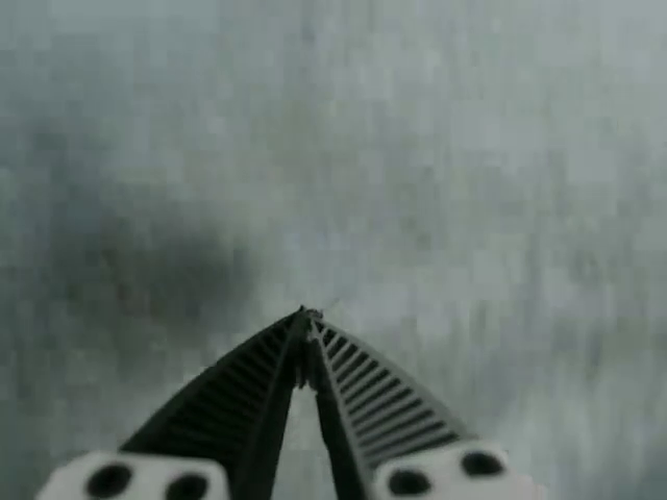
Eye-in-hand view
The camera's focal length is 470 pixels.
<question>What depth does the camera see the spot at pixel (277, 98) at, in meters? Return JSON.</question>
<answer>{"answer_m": 0.236}</answer>
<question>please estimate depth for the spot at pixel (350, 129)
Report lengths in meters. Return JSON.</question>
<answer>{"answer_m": 0.232}</answer>
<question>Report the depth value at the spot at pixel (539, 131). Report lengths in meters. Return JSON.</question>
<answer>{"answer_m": 0.241}</answer>
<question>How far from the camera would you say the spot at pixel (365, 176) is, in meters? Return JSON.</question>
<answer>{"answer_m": 0.222}</answer>
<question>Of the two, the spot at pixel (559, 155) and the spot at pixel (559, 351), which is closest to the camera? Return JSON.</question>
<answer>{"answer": "spot at pixel (559, 351)"}</answer>
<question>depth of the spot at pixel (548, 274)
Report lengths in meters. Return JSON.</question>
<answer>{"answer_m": 0.210}</answer>
